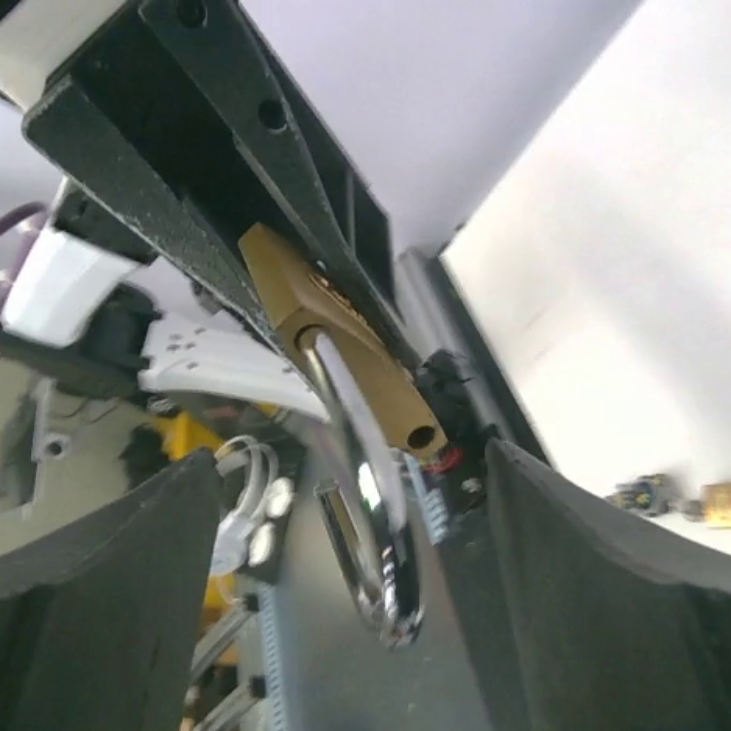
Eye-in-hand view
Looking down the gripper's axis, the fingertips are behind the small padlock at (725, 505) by 111 millimetres.
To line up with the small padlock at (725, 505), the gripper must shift right.
